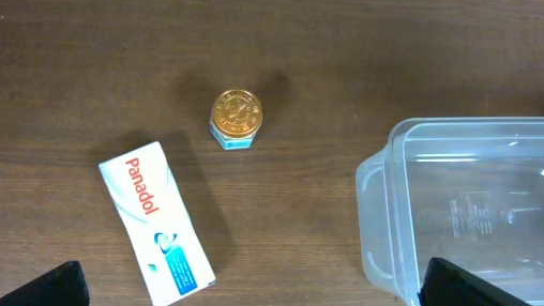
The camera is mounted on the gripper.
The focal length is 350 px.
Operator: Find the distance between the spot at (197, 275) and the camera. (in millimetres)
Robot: I'd say 258 millimetres.
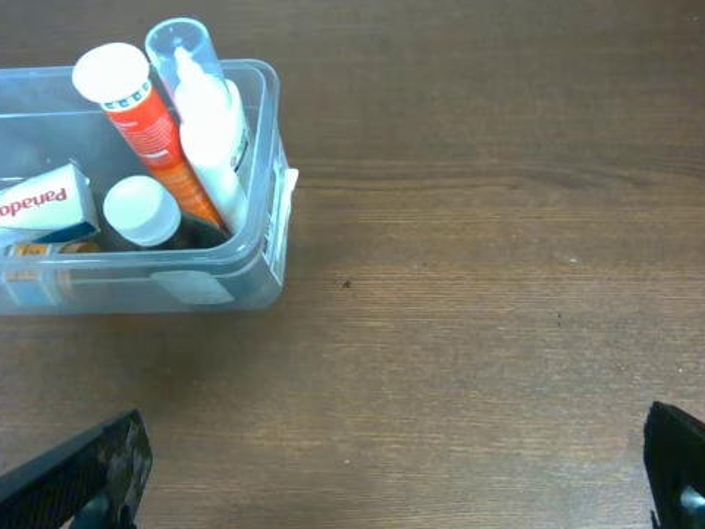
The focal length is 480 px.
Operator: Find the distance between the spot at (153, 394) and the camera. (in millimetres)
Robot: I'd say 312 millimetres.
